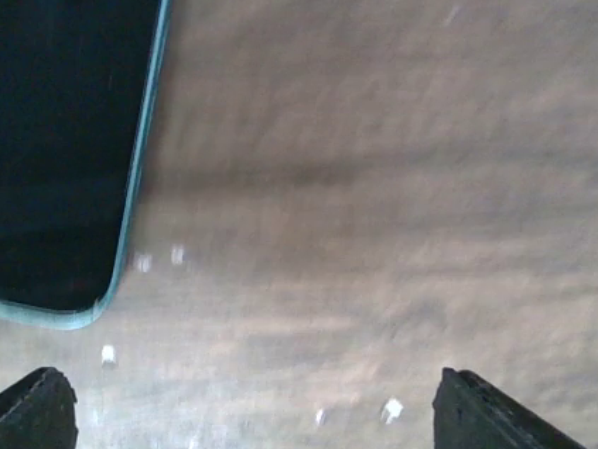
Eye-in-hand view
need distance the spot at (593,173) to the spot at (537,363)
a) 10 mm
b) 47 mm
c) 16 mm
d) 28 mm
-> b) 47 mm
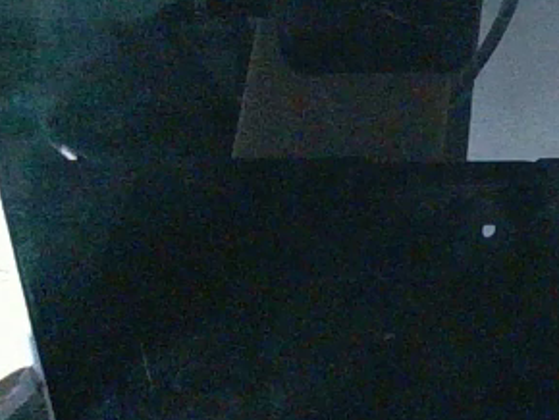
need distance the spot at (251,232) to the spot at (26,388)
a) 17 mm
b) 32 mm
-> b) 32 mm
